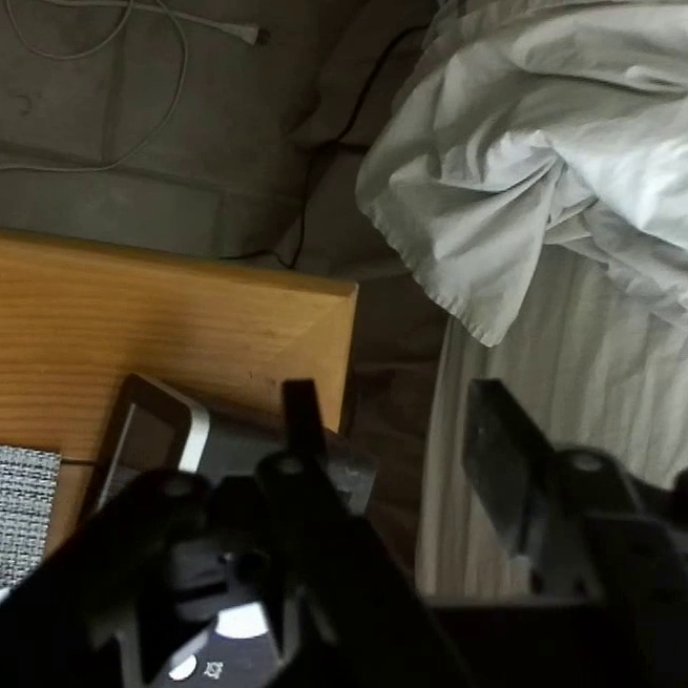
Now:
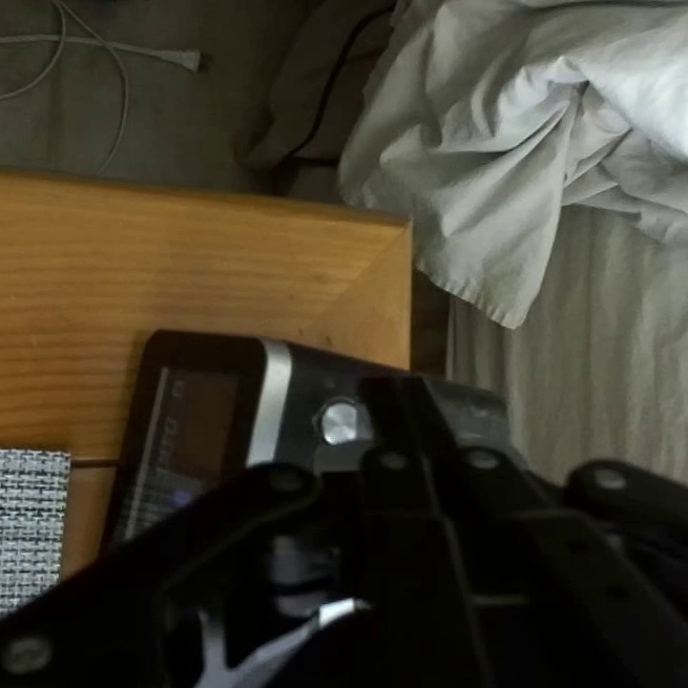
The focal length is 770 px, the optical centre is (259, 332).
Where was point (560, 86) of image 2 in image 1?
[543, 149]
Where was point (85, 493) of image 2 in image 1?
[69, 483]
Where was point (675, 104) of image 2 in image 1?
[632, 186]
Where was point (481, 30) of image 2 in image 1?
[485, 82]
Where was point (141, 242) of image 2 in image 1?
[130, 299]
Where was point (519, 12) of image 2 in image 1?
[518, 73]
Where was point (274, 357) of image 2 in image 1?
[197, 422]
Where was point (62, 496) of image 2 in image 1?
[52, 485]
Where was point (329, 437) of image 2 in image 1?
hidden
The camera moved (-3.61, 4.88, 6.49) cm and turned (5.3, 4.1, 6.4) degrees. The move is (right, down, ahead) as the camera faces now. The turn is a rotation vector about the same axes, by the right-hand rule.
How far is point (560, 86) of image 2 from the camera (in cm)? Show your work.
Match in image 1: (543, 149)
Lens distortion: small
Without the rotation = (543, 149) rotated by (-5.3, -4.1, -6.4) degrees = (460, 200)
Parallax in y = 200 - 86 = 114 px
Pixels from centre = 200 - 332 = -132 px
Depth = (focal length × move down - pixels from centre × move ahead) / parallax = (770 × 4.88 - (-132) × 6.49) / 114 = (3757.6 - (-856.68)) / 114 = 4614.28 / 114 = 40.5 cm
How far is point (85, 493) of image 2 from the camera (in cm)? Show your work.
Match in image 1: (69, 483)
Lens distortion: small
Without the rotation = (69, 483) rotated by (-5.3, -4.1, -6.4) degrees = (27, 587)
Parallax in y = 587 - 493 = 94 px
Pixels from centre = 587 - 332 = 255 px
Depth = (focal length × move down - pixels from centre × move ahead) / parallax = (770 × 4.88 - 255 × 6.49) / 94 = (3757.6 - 1654.95) / 94 = 2102.65 / 94 = 22.4 cm
